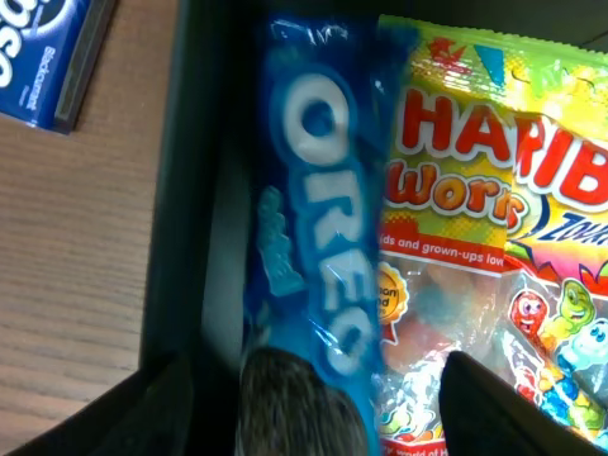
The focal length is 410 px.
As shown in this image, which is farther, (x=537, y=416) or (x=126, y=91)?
(x=126, y=91)

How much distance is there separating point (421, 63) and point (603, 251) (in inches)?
4.03

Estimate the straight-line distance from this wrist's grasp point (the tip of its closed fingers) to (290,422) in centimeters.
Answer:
2.7

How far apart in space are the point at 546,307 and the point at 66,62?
0.19m

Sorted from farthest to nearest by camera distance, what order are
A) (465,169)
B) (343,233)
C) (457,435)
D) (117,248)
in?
(117,248), (465,169), (343,233), (457,435)

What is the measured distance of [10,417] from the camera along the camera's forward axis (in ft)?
0.55

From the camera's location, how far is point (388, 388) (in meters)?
0.15

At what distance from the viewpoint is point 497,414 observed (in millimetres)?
67

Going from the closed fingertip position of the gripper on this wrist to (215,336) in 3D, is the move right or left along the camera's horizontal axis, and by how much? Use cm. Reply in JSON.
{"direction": "left", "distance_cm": 3.7}

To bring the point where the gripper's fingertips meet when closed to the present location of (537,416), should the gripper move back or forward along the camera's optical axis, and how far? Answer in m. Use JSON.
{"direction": "back", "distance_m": 0.032}

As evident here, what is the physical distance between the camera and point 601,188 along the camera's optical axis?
14.3 cm

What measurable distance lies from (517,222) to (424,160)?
4.3cm

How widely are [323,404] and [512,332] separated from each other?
0.283 ft

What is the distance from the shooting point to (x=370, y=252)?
11.5cm

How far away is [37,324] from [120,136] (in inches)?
3.22

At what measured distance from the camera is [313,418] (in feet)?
0.37

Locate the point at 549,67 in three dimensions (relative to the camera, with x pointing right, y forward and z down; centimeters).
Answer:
(8.4, 13.8, -5.5)

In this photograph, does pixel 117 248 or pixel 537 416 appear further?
pixel 117 248

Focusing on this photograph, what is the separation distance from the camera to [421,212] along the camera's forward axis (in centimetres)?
14.6

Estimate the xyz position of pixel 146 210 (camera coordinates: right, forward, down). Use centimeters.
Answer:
(-6.1, 16.1, -0.7)

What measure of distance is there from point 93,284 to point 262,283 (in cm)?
8.4

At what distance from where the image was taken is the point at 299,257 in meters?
0.11

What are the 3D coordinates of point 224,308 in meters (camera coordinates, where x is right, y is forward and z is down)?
(-0.032, 0.167, 0.032)

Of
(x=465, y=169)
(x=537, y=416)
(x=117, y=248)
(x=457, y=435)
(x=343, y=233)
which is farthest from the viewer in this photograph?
(x=117, y=248)

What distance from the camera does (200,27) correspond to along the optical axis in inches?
3.67

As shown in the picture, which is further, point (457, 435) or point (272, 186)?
point (272, 186)

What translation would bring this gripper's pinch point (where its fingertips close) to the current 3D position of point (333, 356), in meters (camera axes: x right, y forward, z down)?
(0.007, 0.017, 0.001)
